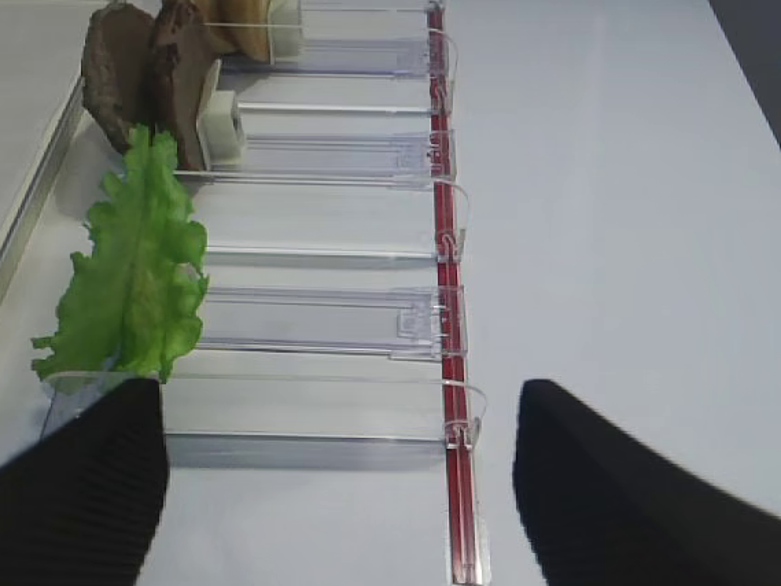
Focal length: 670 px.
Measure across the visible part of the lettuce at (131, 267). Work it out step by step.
True size ≈ 4.5 cm
Edges: (92, 250), (202, 299)
Size in pixels = √((202 − 92)² + (299 − 250)²) = 120 px
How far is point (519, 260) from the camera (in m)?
0.359
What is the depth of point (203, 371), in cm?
32.1
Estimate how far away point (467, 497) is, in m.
0.284
